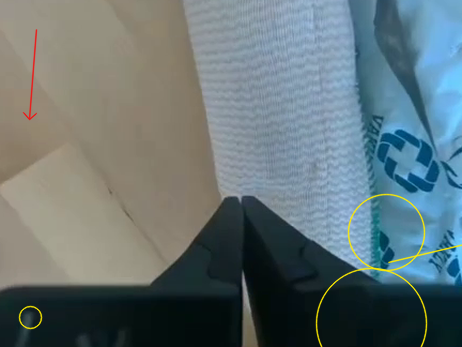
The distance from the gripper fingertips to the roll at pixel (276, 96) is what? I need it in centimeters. 5 centimeters
